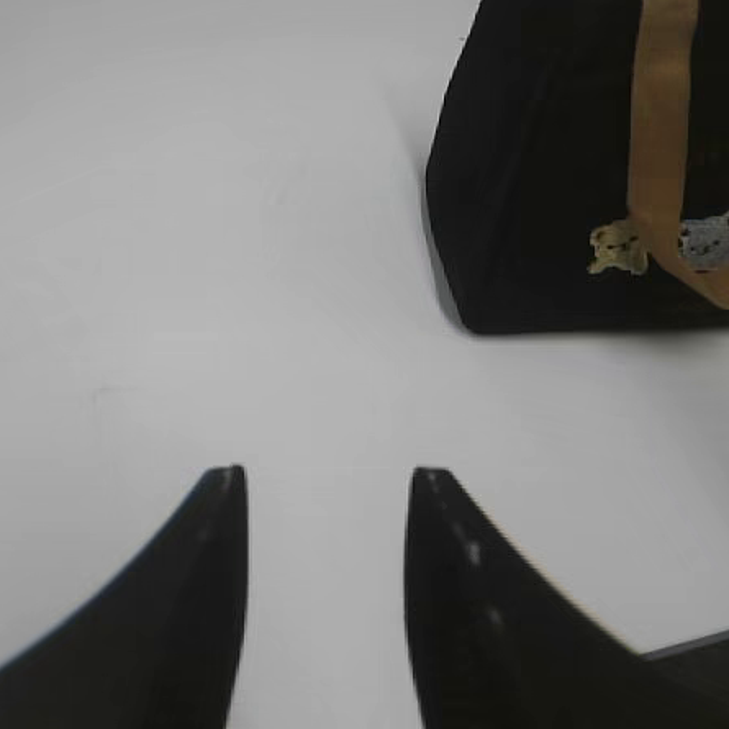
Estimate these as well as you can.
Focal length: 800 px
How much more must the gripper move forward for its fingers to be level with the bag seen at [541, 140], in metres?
~0.246 m
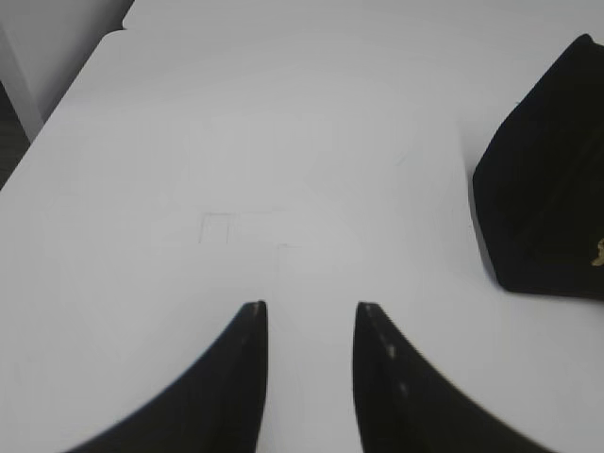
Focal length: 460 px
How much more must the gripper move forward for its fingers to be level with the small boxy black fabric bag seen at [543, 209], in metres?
~0.236 m
